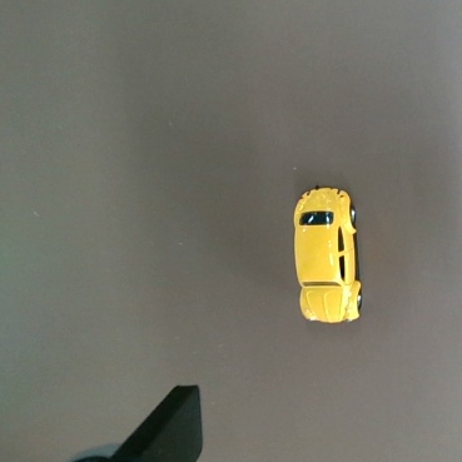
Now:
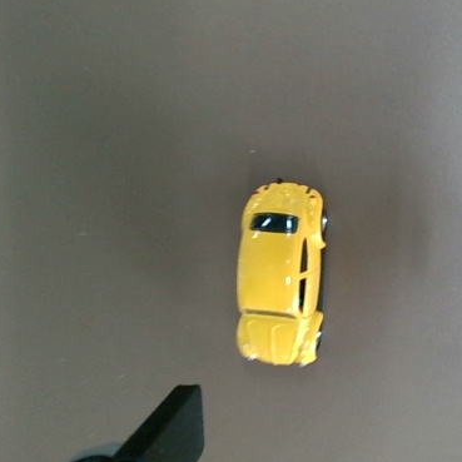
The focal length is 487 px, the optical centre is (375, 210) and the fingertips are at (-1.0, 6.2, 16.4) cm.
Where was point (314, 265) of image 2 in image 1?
[349, 246]
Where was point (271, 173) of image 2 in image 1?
[311, 181]
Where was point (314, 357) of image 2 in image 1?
[358, 314]
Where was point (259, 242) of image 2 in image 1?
[308, 233]
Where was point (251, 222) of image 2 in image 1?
[300, 220]
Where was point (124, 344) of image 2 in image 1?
[220, 321]
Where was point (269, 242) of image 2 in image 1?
[315, 233]
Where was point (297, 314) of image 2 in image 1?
[340, 282]
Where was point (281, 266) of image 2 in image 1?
[325, 249]
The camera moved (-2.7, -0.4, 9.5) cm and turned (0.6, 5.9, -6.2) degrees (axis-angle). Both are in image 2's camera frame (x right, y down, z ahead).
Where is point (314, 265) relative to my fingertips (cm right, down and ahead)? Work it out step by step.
Same point in image 1: (349, 246)
Lens distortion: small
With the camera's turn undone = (349, 246) rotated by (-0.6, -5.9, 6.2) degrees = (294, 246)
Disparity in x = 294 - 314 = -20 px
Pixels from centre = 294 - 375 = -81 px
Depth = (focal length × move right - pixels from centre × move ahead) / disparity = (487 × (-2.7) - (-81) × 9.5) / (-20) = (-1314.9 - (-769.5)) / (-20) = -545.4 / (-20) = 27.3 cm
Right of the camera = (x - centre x) × depth / focal length = (314 - 375) × 27.3 / 487 = -3.4 cm
Down from the camera = (y - centre y) × depth / focal length = (265 - 210) × 27.3 / 487 = 3.1 cm
From the fingertips = (right, down, depth) - fingertips = (-3.4, 3.1, 27.3) - (-1.0, 6.2, 16.4) = (-2.4, -3.1, 10.9) cm
Between the fingers? no
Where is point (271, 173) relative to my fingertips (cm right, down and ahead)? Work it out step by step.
Same point in image 1: (311, 181)
Lens distortion: small
With the camera's turn undone = (311, 181) rotated by (-0.6, -5.9, 6.2) degrees = (263, 176)
Disparity in x = 263 - 271 = -8 px, too small to triangulate
Depth ≈ 28.9 cm
Right of the camera = (x - centre x) × depth / focal length = (271 - 375) × 28.9 / 487 = -6.2 cm
Down from the camera = (y - centre y) × depth / focal length = (173 - 210) × 28.9 / 487 = -2.2 cm
From the fingertips = (right, down, depth) - fingertips = (-6.2, -2.2, 28.9) - (-1.0, 6.2, 16.4) = (-5.2, -8.4, 12.5) cm
Between the fingers? no
